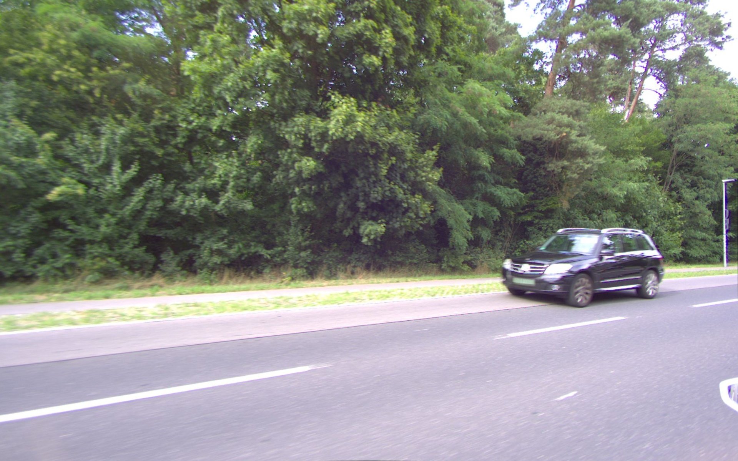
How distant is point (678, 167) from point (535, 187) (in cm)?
1918

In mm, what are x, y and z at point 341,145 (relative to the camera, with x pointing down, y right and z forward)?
(-2539, -903, 11336)

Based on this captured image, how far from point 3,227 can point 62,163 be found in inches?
84.7

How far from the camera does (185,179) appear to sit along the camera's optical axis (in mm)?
12934

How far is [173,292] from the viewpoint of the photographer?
968 cm

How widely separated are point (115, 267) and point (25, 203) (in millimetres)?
2646

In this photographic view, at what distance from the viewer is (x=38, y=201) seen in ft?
33.8

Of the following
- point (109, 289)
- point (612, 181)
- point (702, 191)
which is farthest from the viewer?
point (702, 191)

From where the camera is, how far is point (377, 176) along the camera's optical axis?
40.1 ft

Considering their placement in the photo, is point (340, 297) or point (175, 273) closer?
point (340, 297)

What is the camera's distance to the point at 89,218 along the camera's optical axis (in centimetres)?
1099

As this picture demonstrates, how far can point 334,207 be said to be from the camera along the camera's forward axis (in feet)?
42.3

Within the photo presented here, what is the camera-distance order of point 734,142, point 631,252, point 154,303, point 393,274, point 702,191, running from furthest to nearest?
point 734,142 → point 702,191 → point 393,274 → point 631,252 → point 154,303

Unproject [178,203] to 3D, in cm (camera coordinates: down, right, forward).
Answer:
(-89, -598, 1174)

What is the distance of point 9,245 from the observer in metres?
9.68

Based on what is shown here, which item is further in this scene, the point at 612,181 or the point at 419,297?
the point at 612,181

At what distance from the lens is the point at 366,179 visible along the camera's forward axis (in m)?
12.0

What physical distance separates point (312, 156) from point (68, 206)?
283 inches

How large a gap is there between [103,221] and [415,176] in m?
9.74

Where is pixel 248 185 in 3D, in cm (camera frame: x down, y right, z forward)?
(-152, -406, 1250)

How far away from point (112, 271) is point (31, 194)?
9.57 ft

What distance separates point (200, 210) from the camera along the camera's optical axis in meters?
12.2

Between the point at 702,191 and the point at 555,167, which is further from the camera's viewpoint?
the point at 702,191
